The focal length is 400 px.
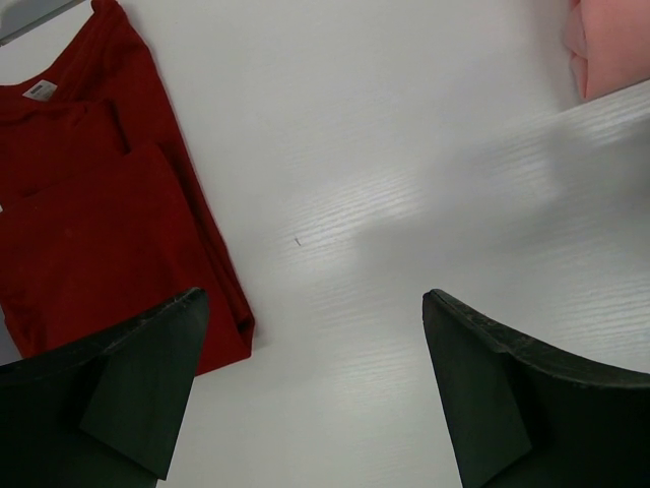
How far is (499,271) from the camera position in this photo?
0.901 ft

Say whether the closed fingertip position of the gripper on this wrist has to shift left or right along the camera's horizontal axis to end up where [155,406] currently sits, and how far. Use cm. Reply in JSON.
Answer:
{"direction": "left", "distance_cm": 4.1}

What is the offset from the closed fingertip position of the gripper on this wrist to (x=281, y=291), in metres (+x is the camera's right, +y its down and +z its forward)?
(-0.031, 0.017, 0.168)

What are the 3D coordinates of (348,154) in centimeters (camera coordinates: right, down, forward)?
(1.5, -7.0, 29.1)

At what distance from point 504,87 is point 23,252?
15.23 inches

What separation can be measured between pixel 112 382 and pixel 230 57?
0.929 feet

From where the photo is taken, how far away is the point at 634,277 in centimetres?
25.4

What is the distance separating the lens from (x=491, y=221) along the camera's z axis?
0.272 meters

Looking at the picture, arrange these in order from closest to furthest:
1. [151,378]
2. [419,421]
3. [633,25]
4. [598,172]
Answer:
[151,378], [633,25], [598,172], [419,421]

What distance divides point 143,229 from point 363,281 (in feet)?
0.571

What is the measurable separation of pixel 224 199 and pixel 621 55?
0.273 metres

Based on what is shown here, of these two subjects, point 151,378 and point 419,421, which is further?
point 419,421

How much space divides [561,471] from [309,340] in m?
0.259

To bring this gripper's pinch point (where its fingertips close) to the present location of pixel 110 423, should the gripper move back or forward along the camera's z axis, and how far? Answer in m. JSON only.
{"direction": "back", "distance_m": 0.064}

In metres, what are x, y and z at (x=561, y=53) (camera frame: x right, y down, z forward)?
(0.148, -0.125, 0.250)

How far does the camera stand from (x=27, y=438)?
6.3cm

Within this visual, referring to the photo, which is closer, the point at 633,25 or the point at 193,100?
the point at 633,25

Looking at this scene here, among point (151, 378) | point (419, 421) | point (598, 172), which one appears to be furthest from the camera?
point (419, 421)

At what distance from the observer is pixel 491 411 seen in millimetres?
87

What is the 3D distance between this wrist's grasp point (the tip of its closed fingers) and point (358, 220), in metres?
0.153

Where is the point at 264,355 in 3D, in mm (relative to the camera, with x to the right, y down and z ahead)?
(-52, 87, 328)

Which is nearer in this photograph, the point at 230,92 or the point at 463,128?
the point at 463,128

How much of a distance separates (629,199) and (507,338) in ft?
0.729

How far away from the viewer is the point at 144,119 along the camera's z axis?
0.320m

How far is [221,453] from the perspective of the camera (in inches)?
13.77

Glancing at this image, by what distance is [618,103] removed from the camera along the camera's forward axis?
0.245 m

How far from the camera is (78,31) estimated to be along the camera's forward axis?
13.15 inches
